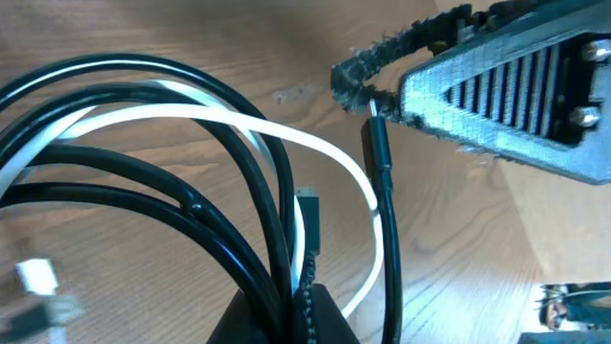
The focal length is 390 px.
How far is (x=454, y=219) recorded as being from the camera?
616 mm

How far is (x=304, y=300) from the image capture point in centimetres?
8.4

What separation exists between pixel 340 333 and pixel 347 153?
1.317ft

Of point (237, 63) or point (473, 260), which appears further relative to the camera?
point (473, 260)

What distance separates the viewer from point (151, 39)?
1.038 feet

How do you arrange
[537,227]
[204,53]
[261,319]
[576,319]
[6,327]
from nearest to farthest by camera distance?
[261,319] < [6,327] < [204,53] < [537,227] < [576,319]

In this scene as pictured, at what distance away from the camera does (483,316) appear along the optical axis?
0.605 meters

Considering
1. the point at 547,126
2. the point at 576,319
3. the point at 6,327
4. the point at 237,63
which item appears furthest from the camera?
the point at 576,319

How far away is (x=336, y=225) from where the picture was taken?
0.422 meters

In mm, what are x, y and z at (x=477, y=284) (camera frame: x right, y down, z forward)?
(263, 173, 614)

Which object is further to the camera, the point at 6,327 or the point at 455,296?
the point at 455,296

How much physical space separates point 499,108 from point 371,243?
1.119ft

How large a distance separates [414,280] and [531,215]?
1.457 ft

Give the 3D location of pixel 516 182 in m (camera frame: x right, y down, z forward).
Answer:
(0.423, 0.020, 0.805)

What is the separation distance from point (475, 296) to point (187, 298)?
18.83 inches

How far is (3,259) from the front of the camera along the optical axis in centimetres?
21.4

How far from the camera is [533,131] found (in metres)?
0.136

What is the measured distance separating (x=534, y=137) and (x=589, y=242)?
30.92 inches

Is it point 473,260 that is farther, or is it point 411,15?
point 411,15

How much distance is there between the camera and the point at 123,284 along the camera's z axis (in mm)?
257

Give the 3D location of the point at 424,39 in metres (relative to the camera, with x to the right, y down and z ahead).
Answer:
(0.053, -0.059, 0.177)

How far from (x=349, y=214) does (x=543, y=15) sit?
1.091 feet

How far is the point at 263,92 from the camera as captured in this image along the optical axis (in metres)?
0.393
